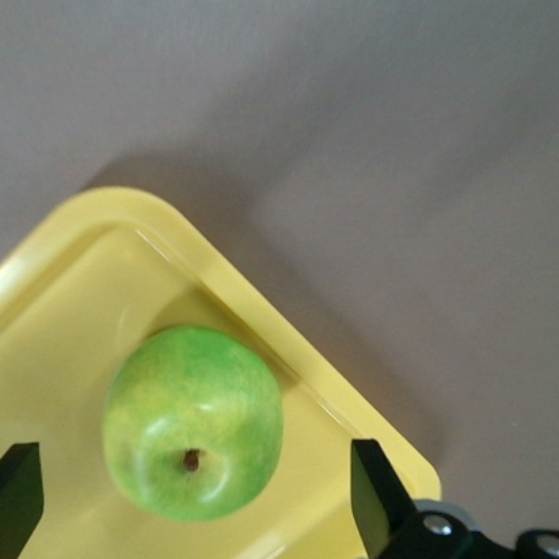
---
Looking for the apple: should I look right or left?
left
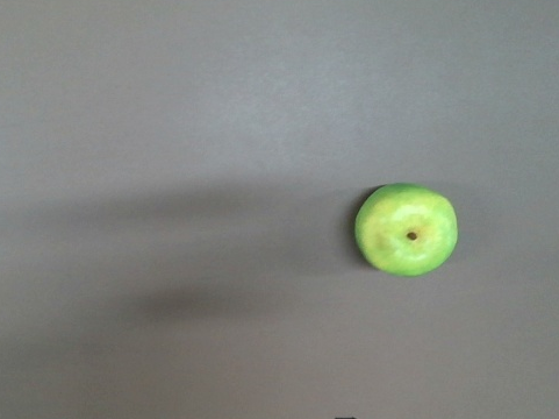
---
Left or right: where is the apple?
right
